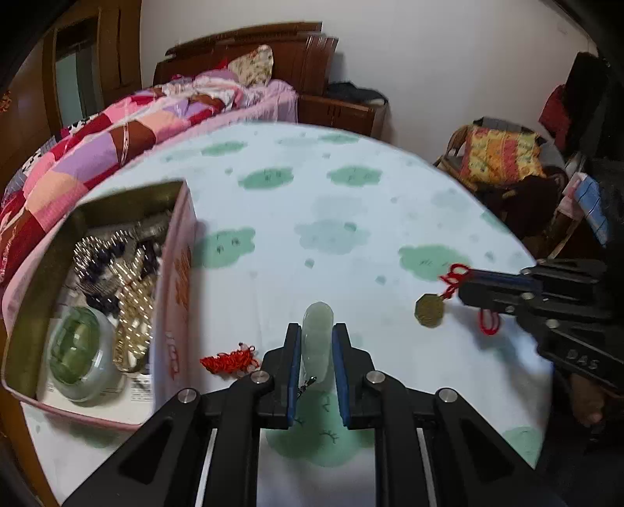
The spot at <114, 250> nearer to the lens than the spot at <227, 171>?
yes
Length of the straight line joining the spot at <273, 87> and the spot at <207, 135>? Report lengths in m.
approx. 1.322 m
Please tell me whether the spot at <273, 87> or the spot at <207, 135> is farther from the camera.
the spot at <273, 87>
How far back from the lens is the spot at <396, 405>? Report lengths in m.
approx. 0.062 m
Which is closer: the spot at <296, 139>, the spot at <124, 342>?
the spot at <124, 342>
